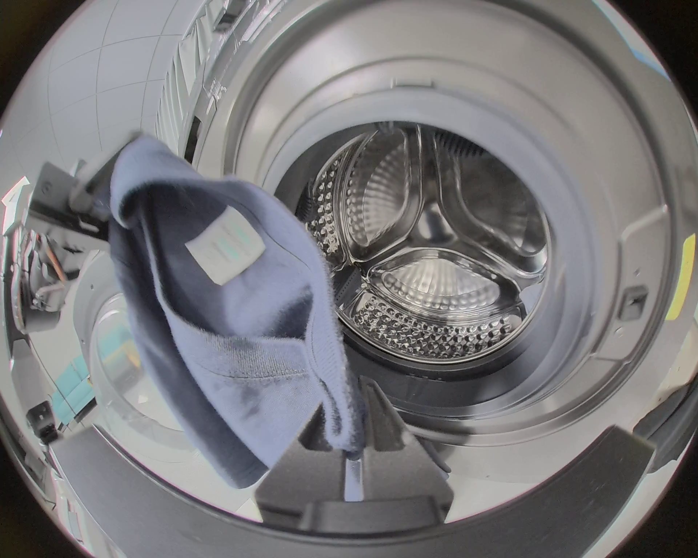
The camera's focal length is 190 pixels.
Operator: Let me check the distance from the point at (513, 287) to the point at (446, 441).
a) 32.0 cm
b) 17.5 cm
c) 9.6 cm
d) 58.4 cm
Robot: a
Operator: Roughly how far is the point at (368, 283) from the point at (477, 258) in the actual scene?
a) 29.0 cm
b) 42.4 cm
c) 19.8 cm
Robot: a
Operator: distance the point at (219, 173) and the point at (437, 426)
a) 42.1 cm
b) 5.7 cm
c) 21.6 cm
d) 11.1 cm
Robot: a
Operator: What's the distance from my viewpoint to the point at (219, 173)?
a) 18.4 cm
b) 29.0 cm
Robot: a
Operator: Of the point at (446, 441) and the point at (513, 287), which one is farther from the camera?
a) the point at (446, 441)
b) the point at (513, 287)
Robot: b
